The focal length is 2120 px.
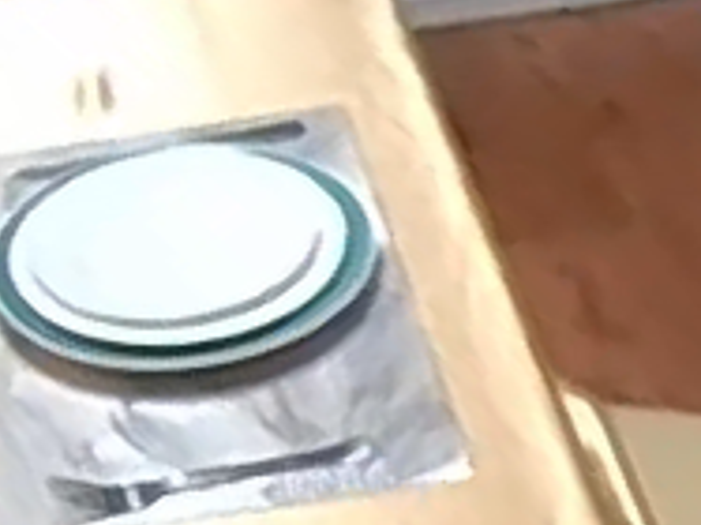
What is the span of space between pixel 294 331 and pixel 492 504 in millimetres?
220

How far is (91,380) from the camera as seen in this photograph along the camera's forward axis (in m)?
1.422

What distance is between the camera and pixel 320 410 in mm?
1383

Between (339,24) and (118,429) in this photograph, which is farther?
(339,24)

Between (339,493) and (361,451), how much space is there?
0.034 m

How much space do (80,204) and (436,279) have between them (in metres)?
0.304

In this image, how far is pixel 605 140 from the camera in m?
2.847

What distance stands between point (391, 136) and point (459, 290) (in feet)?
0.628

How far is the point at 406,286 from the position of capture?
1.460 metres

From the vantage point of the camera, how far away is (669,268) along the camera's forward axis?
2.491 m

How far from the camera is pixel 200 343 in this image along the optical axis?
4.785 ft

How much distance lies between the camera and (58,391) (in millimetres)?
1405

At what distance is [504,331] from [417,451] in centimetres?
12.1

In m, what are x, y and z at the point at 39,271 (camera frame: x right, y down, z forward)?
(-0.224, 0.007, 1.523)

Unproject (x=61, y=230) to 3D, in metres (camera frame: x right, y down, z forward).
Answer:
(-0.214, -0.024, 1.571)

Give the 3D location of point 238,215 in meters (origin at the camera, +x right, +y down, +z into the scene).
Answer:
(-0.082, -0.034, 1.555)

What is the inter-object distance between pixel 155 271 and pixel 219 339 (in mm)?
84

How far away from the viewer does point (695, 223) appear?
2655mm

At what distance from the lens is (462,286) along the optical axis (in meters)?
1.460
